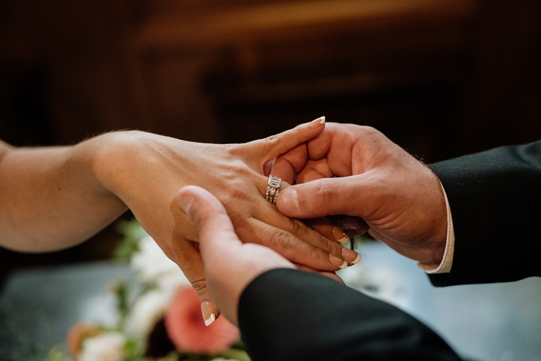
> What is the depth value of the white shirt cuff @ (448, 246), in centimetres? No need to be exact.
31 centimetres
